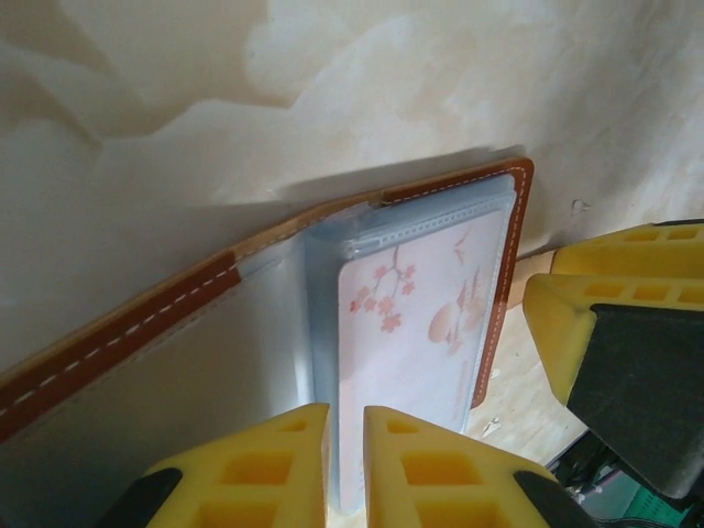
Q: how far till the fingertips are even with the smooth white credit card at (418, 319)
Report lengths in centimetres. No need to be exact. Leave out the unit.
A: 3
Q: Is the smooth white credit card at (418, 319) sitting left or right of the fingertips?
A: right
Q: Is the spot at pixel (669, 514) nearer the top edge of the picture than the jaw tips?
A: no
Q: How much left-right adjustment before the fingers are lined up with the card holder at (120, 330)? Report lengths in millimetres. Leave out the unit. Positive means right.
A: -43
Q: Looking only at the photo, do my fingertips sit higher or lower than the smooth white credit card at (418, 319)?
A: lower
